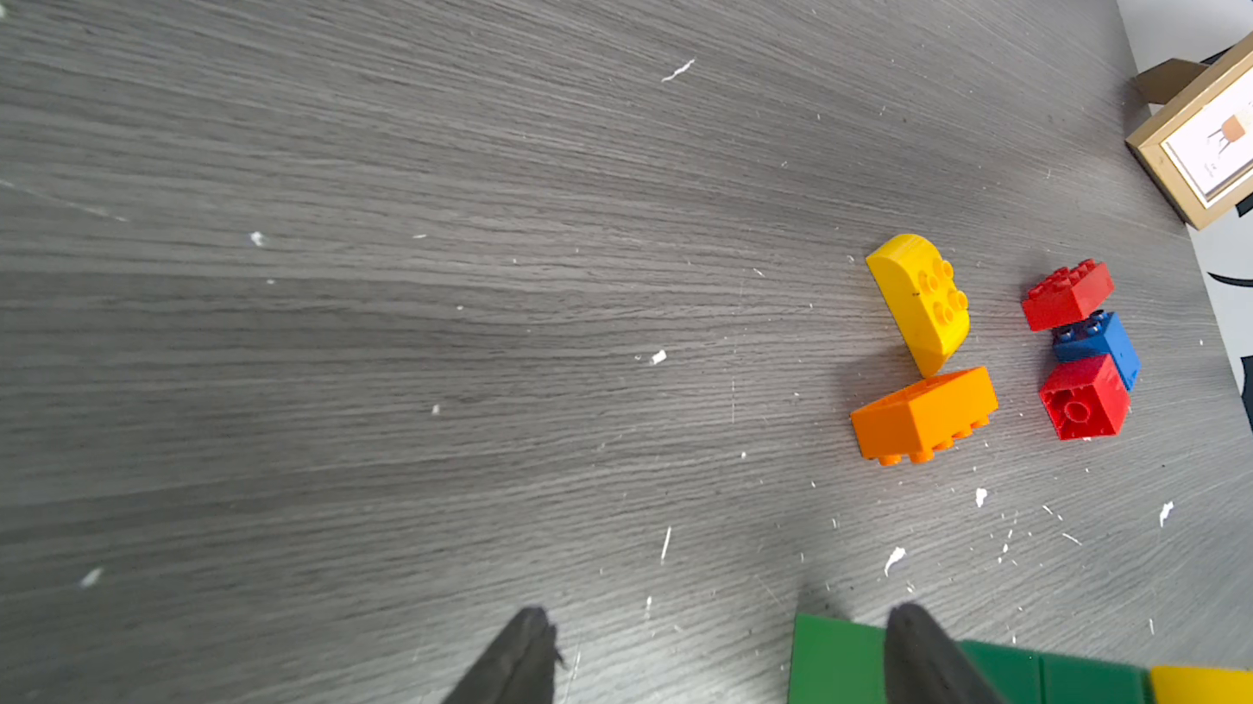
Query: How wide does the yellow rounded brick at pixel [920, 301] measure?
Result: The width across the yellow rounded brick at pixel [920, 301] works out to 0.035 m.
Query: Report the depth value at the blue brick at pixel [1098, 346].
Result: The distance between the camera and the blue brick at pixel [1098, 346] comes out to 0.359 m.
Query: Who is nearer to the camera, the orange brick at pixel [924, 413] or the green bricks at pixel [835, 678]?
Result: Comparing the orange brick at pixel [924, 413] with the green bricks at pixel [835, 678], the nearer to the camera is the green bricks.
